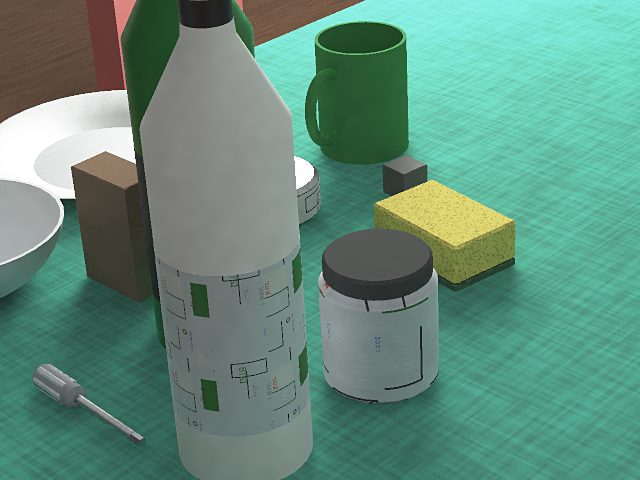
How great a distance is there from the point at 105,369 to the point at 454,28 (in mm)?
705

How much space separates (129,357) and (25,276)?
116 mm

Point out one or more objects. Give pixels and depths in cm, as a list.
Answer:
- cube (403, 175): 121.7 cm
- mug (359, 93): 126.4 cm

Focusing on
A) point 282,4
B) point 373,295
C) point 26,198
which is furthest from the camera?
point 282,4

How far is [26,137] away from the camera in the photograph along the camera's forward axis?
135.8 centimetres

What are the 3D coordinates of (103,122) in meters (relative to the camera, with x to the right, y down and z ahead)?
(-0.209, -0.113, 1.391)

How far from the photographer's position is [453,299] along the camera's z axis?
1090 mm

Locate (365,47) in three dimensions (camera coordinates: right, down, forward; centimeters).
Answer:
(4.2, -17.7, 132.6)

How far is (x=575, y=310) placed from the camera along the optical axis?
3.503ft

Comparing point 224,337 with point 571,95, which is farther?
point 571,95

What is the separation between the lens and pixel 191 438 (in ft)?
2.963

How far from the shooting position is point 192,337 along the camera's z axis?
85.9 centimetres

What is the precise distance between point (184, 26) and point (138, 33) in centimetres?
14.6

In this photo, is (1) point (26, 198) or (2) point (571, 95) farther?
(2) point (571, 95)

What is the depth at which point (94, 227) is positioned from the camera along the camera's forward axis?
3.639 feet

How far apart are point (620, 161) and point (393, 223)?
26.0cm

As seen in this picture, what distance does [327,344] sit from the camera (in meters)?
0.972

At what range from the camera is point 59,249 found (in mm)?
1188
